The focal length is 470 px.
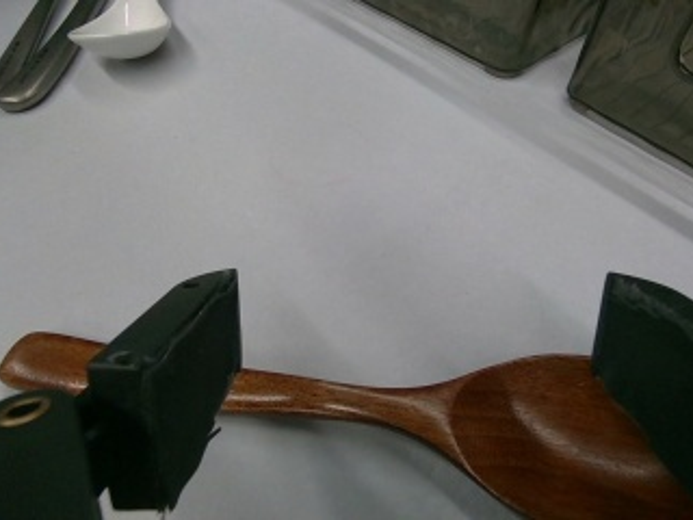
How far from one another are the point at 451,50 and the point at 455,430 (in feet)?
0.615

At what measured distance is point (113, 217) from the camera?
0.553 ft

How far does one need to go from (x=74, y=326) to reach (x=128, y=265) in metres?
0.024

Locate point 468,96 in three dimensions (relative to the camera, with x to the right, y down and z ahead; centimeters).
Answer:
(5.4, -7.2, 20.6)

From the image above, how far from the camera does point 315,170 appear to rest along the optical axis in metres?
0.180

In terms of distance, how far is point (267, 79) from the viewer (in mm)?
218

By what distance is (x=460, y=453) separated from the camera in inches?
4.18

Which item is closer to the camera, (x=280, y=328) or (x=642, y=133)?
(x=280, y=328)

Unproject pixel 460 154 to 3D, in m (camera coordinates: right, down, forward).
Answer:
(0.045, -0.041, 0.183)

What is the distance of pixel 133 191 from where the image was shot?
0.176m

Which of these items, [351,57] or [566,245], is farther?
[351,57]

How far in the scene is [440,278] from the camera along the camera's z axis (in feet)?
0.485

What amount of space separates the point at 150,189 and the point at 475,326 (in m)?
0.125

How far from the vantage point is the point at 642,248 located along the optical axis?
153 millimetres

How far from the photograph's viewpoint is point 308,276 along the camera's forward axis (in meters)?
0.150

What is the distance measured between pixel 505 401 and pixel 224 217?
4.30 inches

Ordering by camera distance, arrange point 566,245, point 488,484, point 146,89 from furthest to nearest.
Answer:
point 146,89 > point 566,245 > point 488,484

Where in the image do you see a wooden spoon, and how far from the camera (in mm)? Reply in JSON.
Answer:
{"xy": [516, 417], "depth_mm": 112}
